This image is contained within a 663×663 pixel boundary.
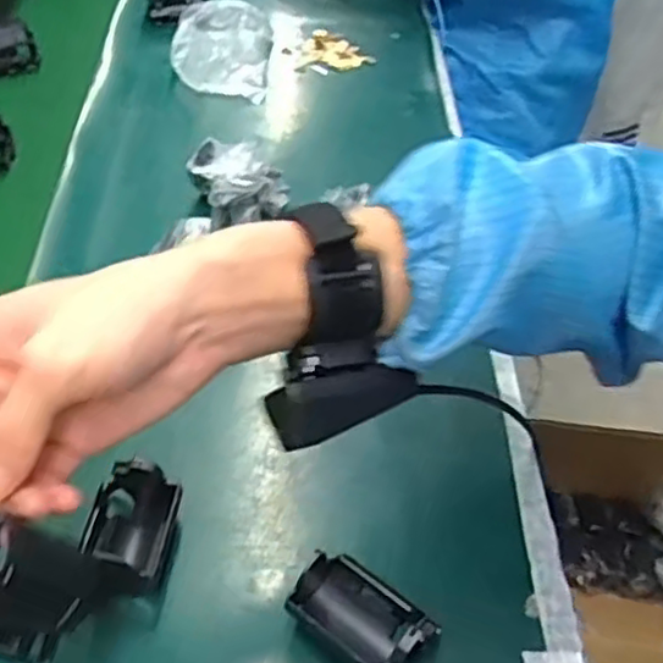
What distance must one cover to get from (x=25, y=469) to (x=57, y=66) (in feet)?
2.343

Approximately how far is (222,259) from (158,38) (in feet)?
2.219

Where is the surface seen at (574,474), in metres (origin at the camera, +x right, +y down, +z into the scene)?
(0.348, 0.214, 1.155)

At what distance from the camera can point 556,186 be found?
0.359 meters

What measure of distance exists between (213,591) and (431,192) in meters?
0.238

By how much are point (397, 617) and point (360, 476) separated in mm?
105

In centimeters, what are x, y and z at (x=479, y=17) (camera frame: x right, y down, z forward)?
(16.7, -35.7, 101.8)

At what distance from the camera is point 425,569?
448mm

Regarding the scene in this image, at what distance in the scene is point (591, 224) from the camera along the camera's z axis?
356 mm

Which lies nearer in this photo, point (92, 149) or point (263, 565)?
point (263, 565)

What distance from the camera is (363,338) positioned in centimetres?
36.1

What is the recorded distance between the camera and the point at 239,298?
32.3 cm

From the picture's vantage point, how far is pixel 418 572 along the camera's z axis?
1.462 ft

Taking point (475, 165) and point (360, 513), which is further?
point (360, 513)

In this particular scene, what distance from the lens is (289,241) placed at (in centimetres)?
33.9

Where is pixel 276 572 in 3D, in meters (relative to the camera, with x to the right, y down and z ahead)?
(-0.032, 0.138, 0.430)

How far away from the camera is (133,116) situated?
768mm

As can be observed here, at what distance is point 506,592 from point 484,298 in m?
0.190

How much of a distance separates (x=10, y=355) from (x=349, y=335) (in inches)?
5.70

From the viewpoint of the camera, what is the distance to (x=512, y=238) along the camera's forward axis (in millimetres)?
344

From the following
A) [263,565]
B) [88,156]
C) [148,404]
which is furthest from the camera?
[88,156]

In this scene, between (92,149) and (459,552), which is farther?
(92,149)

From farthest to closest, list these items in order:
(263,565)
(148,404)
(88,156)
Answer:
(88,156), (263,565), (148,404)
